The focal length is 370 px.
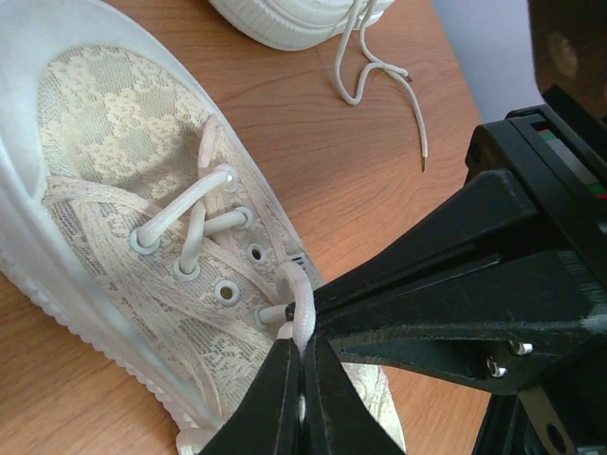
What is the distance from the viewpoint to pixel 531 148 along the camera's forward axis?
0.109 metres

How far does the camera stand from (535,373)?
107mm

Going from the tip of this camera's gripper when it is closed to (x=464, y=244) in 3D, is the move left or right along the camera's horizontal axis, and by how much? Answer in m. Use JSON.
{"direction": "right", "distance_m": 0.044}

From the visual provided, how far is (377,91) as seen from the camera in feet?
1.168

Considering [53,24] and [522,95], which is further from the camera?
[522,95]

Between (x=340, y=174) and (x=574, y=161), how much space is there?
0.180m

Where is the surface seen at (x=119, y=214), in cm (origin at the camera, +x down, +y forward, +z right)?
(-0.4, 10.7, -5.3)

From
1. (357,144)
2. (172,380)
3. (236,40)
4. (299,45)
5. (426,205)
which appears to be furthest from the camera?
(426,205)

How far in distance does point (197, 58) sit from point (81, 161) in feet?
0.404

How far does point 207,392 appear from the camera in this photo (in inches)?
4.38

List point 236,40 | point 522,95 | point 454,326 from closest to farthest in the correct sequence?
point 454,326 → point 236,40 → point 522,95

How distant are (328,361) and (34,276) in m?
0.086

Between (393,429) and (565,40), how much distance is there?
160mm

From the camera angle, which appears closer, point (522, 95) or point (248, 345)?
point (248, 345)

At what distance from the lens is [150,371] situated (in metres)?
0.113

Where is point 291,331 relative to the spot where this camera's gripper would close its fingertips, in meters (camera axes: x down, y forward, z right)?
(-0.008, 0.002, -0.003)

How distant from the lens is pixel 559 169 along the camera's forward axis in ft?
0.339

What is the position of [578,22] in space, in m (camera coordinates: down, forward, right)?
(-0.041, 0.073, 0.055)

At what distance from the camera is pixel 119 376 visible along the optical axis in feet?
0.461

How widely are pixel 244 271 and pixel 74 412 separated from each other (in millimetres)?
78

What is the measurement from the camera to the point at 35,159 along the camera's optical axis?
0.320 feet

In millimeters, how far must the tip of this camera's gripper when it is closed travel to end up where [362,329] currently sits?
19

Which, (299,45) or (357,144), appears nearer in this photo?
(299,45)

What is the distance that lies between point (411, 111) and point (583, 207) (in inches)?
12.95

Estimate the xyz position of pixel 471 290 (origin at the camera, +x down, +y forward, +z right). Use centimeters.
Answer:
(1.5, 9.3, 4.3)

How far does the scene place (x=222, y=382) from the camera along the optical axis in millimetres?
111

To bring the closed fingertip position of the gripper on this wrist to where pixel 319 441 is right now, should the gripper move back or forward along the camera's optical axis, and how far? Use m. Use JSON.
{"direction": "back", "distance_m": 0.040}
